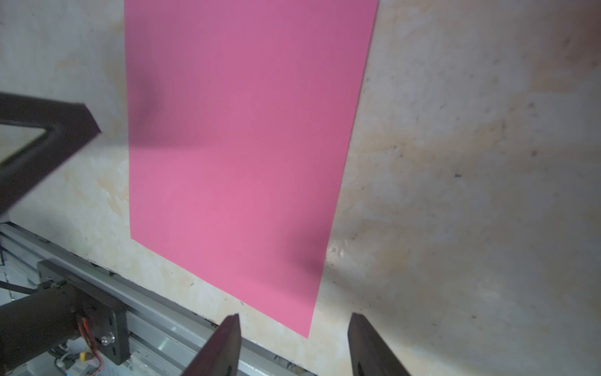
Horizontally, the pink paper at x=245, y=73 is offset from the gripper to the left.
Seen from the camera, the pink paper at x=245, y=73 lies at a depth of 0.121 m.
In the camera picture, the jaws need to travel toward the pink paper at x=245, y=73 by going up.
